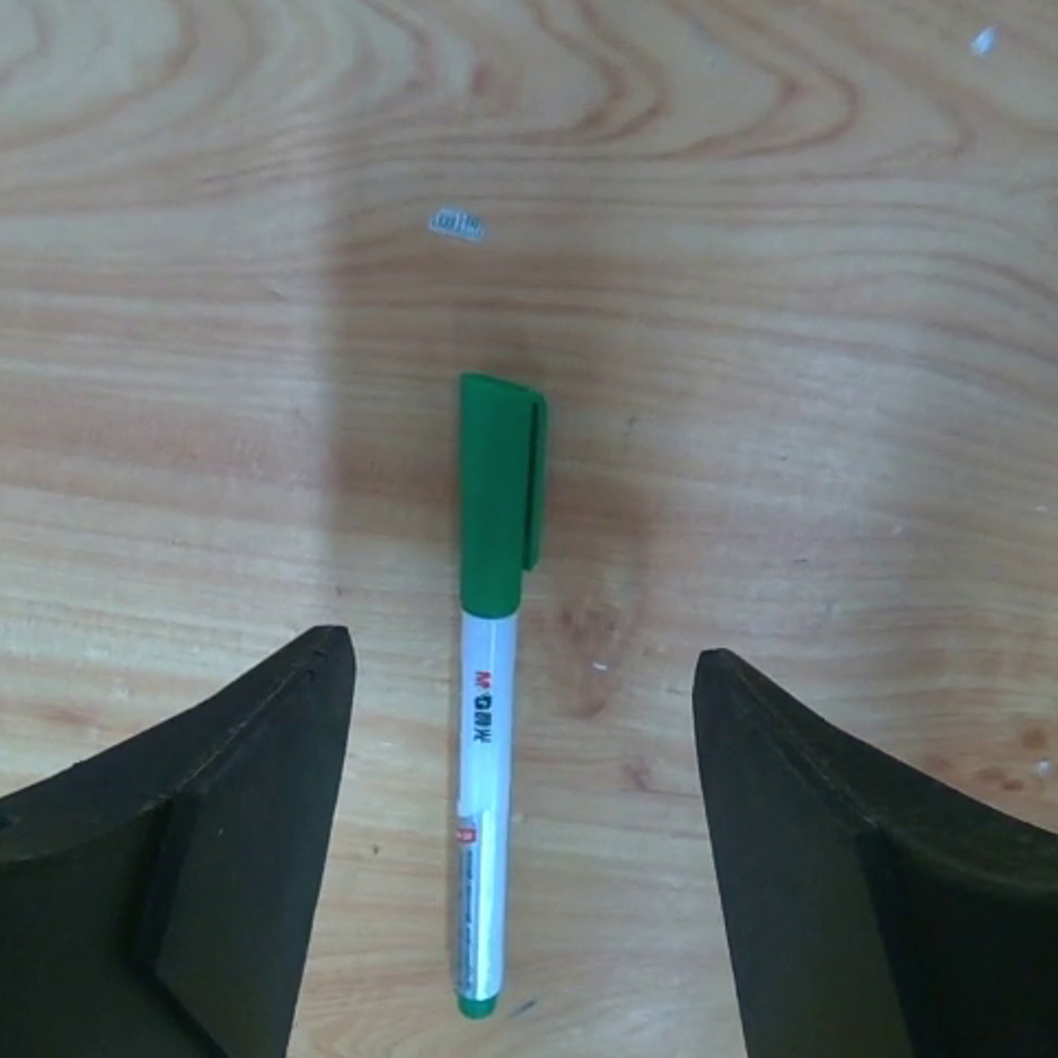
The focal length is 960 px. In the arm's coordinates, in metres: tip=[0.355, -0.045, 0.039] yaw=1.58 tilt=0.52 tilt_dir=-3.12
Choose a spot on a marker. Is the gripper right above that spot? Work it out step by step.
Marker: at (503, 408)
Where the gripper would land: (521, 606)
Error right in the picture ≈ -0.003 m
Error up in the picture ≈ 0.035 m
Picture right, in the arm's axes = (cos(yaw), sin(yaw)) = (cos(1.58), sin(1.58)) = (-0.009, 1.000)
Picture up, in the arm's axes = (-sin(yaw), cos(yaw)) = (-1.000, -0.009)
Move = error right · picture right + error up · picture up = -0.003 · (-0.009, 1.000) + 0.035 · (-1.000, -0.009) = (-0.035, -0.003) m
New position = tip + move = (0.355, -0.045) + (-0.035, -0.003) = (0.320, -0.048) m
Length of the move = √((-0.035)² + (-0.003)²) = 0.035 m
Lined up (within 0.02 m)? 0.035 ≥ 0.02, so no
